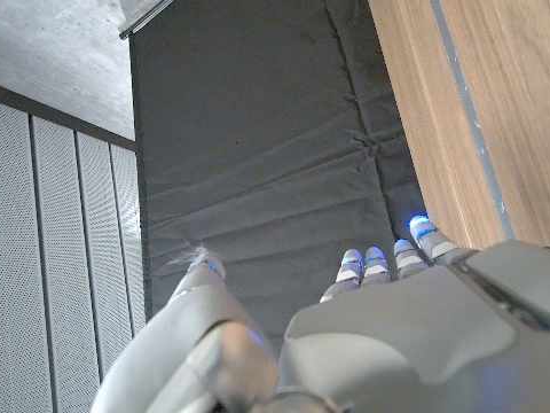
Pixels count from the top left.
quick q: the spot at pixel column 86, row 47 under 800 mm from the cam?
no
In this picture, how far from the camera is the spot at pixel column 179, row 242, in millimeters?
837 mm
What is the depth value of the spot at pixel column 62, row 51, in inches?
48.0 in
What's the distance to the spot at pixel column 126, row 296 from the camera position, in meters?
1.557 m
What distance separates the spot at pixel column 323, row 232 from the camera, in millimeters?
644 mm
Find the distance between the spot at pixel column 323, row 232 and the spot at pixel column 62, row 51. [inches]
53.2 in
